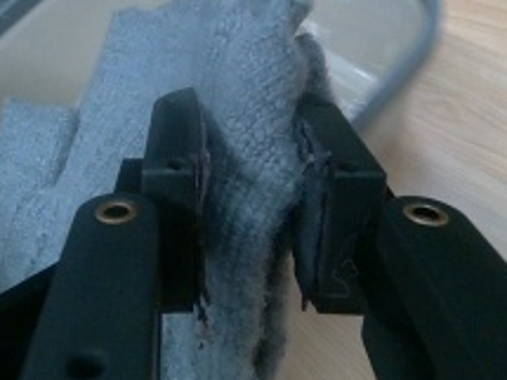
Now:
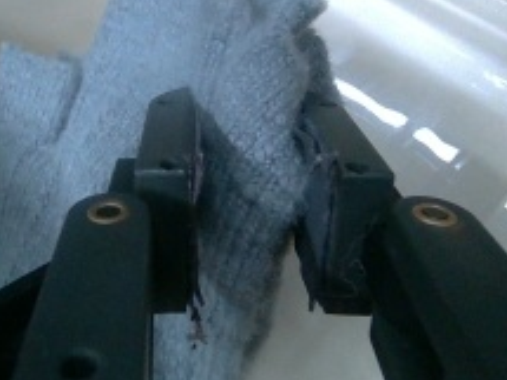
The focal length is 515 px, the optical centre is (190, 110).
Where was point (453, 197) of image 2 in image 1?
hidden
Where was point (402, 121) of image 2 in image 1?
hidden
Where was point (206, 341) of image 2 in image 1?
moved
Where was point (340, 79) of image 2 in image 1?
hidden
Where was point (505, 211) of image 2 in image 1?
hidden
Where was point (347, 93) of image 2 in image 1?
hidden
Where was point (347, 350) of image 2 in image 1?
hidden
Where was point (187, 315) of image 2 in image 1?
moved
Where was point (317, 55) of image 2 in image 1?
on the gripper
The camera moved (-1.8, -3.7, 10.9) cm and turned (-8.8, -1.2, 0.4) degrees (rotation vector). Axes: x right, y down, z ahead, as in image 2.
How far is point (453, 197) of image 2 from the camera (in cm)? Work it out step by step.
In image 1: hidden, so can't triangulate
Depth ≈ 16.5 cm
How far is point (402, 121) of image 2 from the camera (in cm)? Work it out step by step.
In image 1: hidden, so can't triangulate
Depth ≈ 17.9 cm
